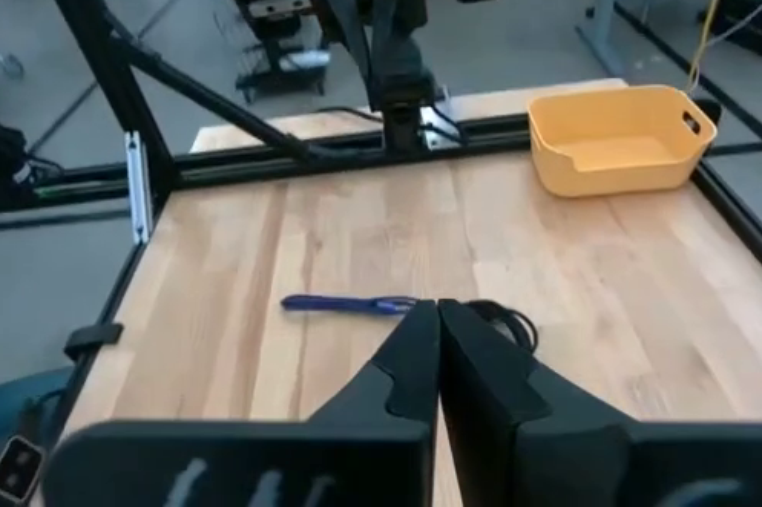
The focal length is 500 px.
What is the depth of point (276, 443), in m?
0.035
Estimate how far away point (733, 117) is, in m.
2.112
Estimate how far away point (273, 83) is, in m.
2.680
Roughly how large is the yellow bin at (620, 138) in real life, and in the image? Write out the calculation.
Physical size: about 20.7 cm
Edges: (533, 149), (714, 131)
Apparent size = sqrt((714 - 533)^2 + (149 - 131)^2) = 182 px
